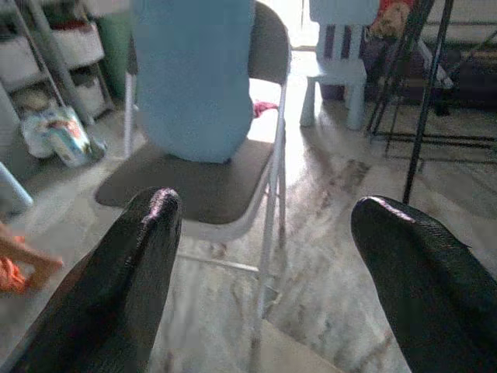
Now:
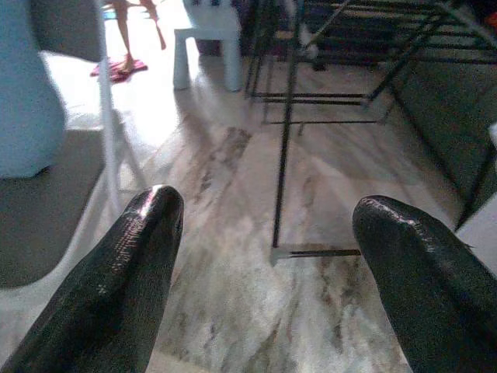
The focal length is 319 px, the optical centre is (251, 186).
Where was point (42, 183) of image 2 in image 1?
[227, 166]
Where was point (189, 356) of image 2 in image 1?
[306, 341]
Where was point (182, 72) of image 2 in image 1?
[308, 112]
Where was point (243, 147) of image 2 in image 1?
[362, 177]
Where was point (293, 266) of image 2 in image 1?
hidden
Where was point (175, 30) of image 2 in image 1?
[308, 77]
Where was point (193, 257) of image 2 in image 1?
[313, 261]
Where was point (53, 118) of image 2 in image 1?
[245, 121]
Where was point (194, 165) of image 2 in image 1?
[316, 188]
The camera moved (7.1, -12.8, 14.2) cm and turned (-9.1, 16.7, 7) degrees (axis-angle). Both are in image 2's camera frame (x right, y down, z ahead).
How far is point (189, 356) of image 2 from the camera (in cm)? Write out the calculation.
Same point in image 1: (306, 341)
Lens distortion: small
With the camera's turn undone = (306, 341) rotated by (9.1, -16.7, -7) degrees = (226, 279)
Parallax in y = 279 - 356 = -77 px
Pixels from centre = 279 - 186 = 93 px
Depth = (focal length * move down - pixels from centre * move ahead) / parallax = (319 * (-12.8) - 93 * 14.2) / (-77) = (-4083.2 - 1320.6) / (-77) = -5403.8 / (-77) = 70.2 cm
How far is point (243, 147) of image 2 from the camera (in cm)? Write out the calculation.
Same point in image 1: (362, 177)
Lens distortion: small
With the camera's turn undone = (362, 177) rotated by (9.1, -16.7, -7) degrees = (261, 120)
Parallax in y = 120 - 147 = -27 px
Pixels from centre = 120 - 186 = -66 px
Depth = (focal length * move down - pixels from centre * move ahead) / parallax = (319 * (-12.8) - (-66) * 14.2) / (-27) = (-4083.2 - (-937.2)) / (-27) = -3146 / (-27) = 116.5 cm
